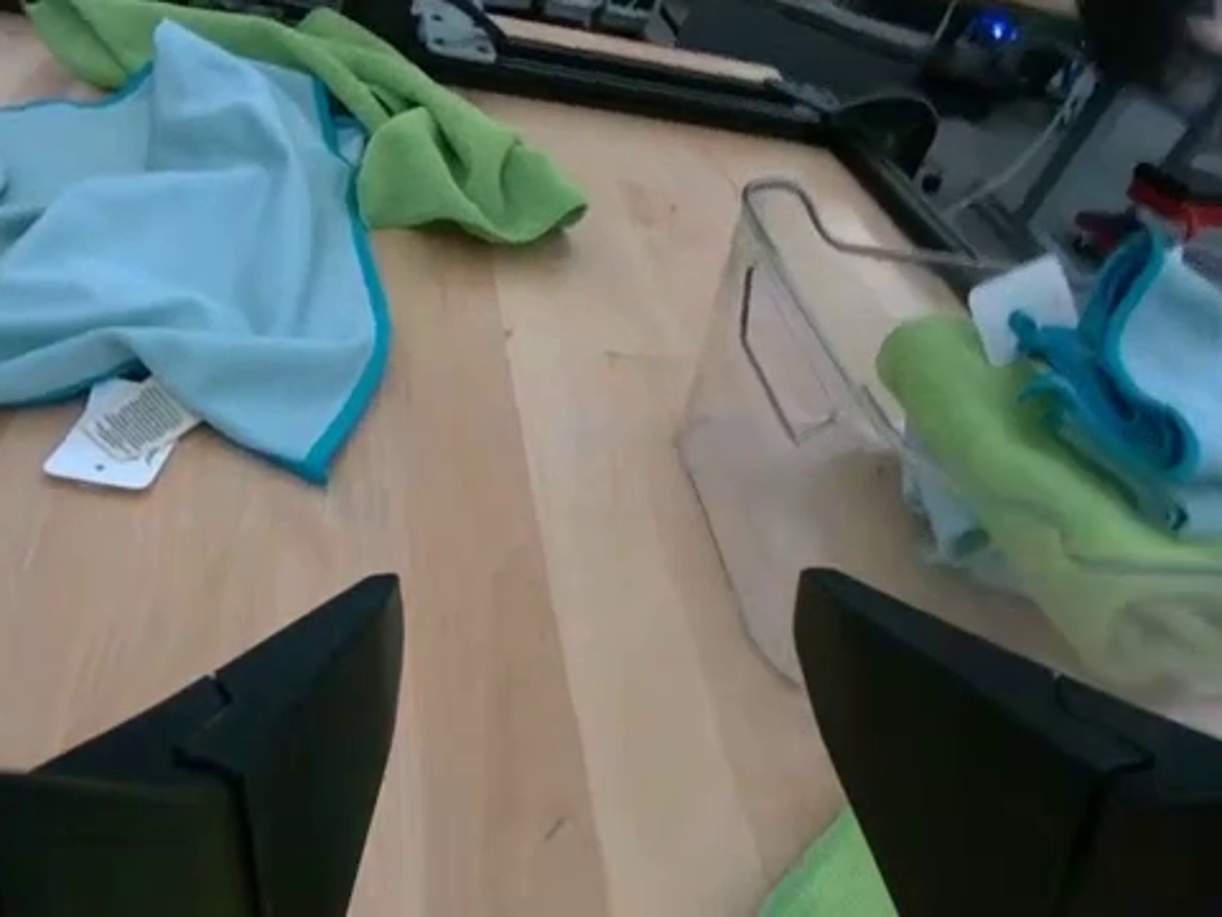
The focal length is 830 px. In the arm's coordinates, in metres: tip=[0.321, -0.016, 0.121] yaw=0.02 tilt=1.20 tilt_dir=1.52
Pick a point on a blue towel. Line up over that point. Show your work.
Blue towel: pixel (120, 233)
Spot straight below the gripper: below the image
Gap right in the image ≈ -0.166 m
Gap up in the image ≈ 0.257 m
Image right, in the arm's axes = (cos(yaw), sin(yaw)) = (cos(0.02), sin(0.02)) = (1.000, 0.020)
Image up, in the arm's axes = (-sin(yaw), cos(yaw)) = (-0.020, 1.000)
Move = gap right × image right + gap up × image up = -0.166 × (1.000, 0.020) + 0.257 × (-0.020, 1.000) = (-0.171, 0.254) m
New position = tip + move = (0.321, -0.016) + (-0.171, 0.254) = (0.150, 0.238) m
Length of the move = √((-0.171)² + 0.254²) = 0.306 m
Lined up before the move (within 0.02 m)? 0.306 ≥ 0.02, so no
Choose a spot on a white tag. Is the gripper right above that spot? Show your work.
White tag: pixel (1027, 291)
Spot straight below the gripper: below the image
Gap right in the image ≈ 0.213 m
Gap up in the image ≈ 0.234 m
Image right, in the arm's axes = (cos(yaw), sin(yaw)) = (cos(0.02), sin(0.02)) = (1.000, 0.020)
Image up, in the arm's axes = (-sin(yaw), cos(yaw)) = (-0.020, 1.000)
Move = gap right × image right + gap up × image up = 0.213 × (1.000, 0.020) + 0.234 × (-0.020, 1.000) = (0.208, 0.238) m
New position = tip + move = (0.321, -0.016) + (0.208, 0.238) = (0.529, 0.222) m
Length of the move = √(0.208² + 0.238²) = 0.316 m
Lined up (within 0.02 m)? 0.316 ≥ 0.02, so no
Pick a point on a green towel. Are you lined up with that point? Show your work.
Green towel: pixel (1179, 622)
Spot straight below the gripper: below the image
Gap right in the image ≈ 0.232 m
Gap up in the image ≈ 0.099 m
Image right, in the arm's axes = (cos(yaw), sin(yaw)) = (cos(0.02), sin(0.02)) = (1.000, 0.020)
Image up, in the arm's axes = (-sin(yaw), cos(yaw)) = (-0.020, 1.000)
Move = gap right × image right + gap up × image up = 0.232 × (1.000, 0.020) + 0.099 × (-0.020, 1.000) = (0.230, 0.104) m
New position = tip + move = (0.321, -0.016) + (0.230, 0.104) = (0.551, 0.088) m
Length of the move = √(0.230² + 0.104²) = 0.252 m
Lined up (within 0.02 m)? 0.252 ≥ 0.02, so no
